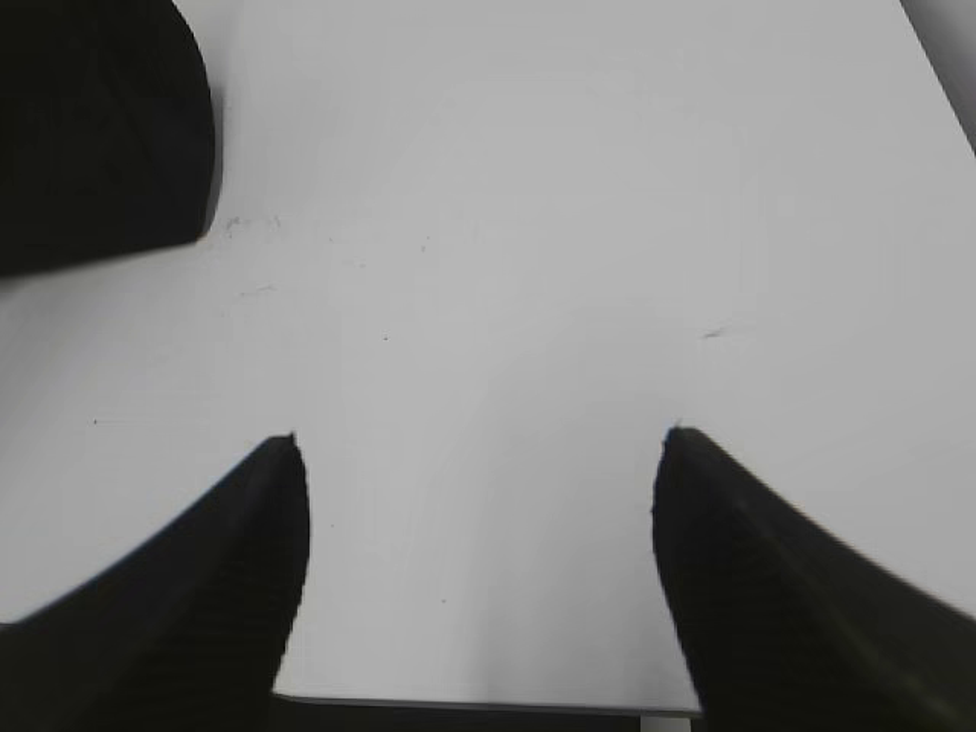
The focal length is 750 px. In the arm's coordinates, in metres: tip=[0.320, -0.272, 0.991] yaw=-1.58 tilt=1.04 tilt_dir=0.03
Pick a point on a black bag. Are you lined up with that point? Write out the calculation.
Black bag: at (92, 128)
Spot straight below the gripper: (513, 720)
Error right in the picture ~ -0.206 m
Error up in the picture ~ 0.266 m
Picture right, in the arm's axes = (cos(yaw), sin(yaw)) = (cos(-1.58), sin(-1.58)) = (-0.009, -1.000)
Picture up, in the arm's axes = (-sin(yaw), cos(yaw)) = (1.000, -0.009)
Move = error right * picture right + error up * picture up = -0.206 * (-0.009, -1.000) + 0.266 * (1.000, -0.009) = (0.268, 0.204) m
Goal = tip + move = (0.320, -0.272) + (0.268, 0.204) = (0.588, -0.068) m
Length of the move = sqrt(0.268**2 + 0.204**2) = 0.337 m
Lined up (within 0.02 m)? 0.337 >= 0.02, so no
